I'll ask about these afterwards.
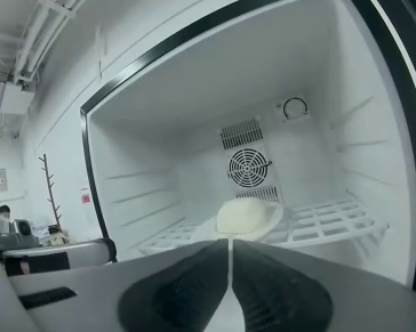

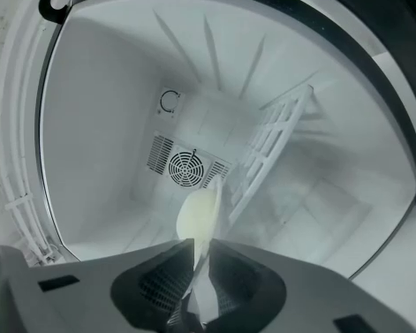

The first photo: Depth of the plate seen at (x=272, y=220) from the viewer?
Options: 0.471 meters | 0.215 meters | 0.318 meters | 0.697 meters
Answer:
0.215 meters
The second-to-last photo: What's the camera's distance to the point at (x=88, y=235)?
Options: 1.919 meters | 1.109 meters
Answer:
1.109 meters
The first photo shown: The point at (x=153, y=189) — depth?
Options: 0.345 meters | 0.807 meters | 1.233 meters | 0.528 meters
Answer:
0.345 meters
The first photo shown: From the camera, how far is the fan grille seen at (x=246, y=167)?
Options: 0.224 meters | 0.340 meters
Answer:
0.340 meters
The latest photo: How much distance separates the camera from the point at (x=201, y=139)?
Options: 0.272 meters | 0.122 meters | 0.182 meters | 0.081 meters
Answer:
0.272 meters
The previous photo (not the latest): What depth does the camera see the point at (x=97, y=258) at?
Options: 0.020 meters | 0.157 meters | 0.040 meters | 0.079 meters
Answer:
0.157 meters
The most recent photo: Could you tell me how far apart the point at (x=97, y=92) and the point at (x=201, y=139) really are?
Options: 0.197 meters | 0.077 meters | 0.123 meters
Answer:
0.197 meters
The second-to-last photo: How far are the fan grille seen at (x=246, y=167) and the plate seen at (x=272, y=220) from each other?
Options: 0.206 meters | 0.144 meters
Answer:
0.144 meters
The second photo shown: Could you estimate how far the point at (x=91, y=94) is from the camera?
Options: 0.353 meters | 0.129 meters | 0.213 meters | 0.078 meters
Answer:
0.129 meters
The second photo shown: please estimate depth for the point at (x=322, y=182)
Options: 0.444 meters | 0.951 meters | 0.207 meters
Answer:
0.207 meters
